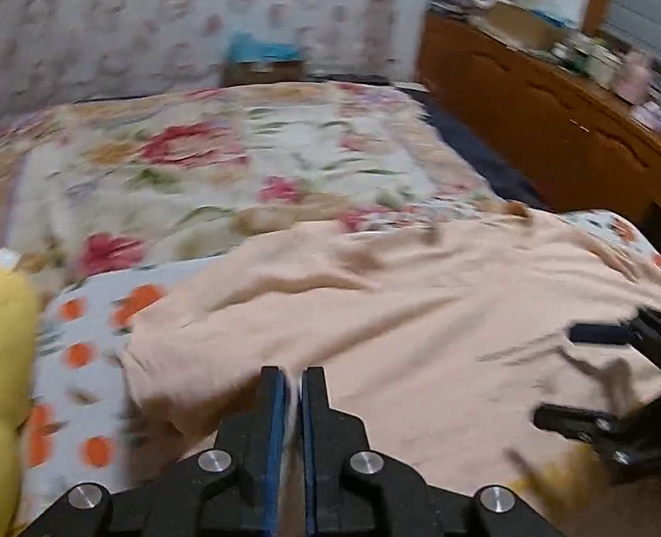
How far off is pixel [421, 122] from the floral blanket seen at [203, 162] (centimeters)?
70.2 cm
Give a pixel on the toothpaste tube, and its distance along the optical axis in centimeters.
not in the image
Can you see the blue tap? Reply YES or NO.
NO
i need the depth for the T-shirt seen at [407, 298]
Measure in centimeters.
30.7 cm
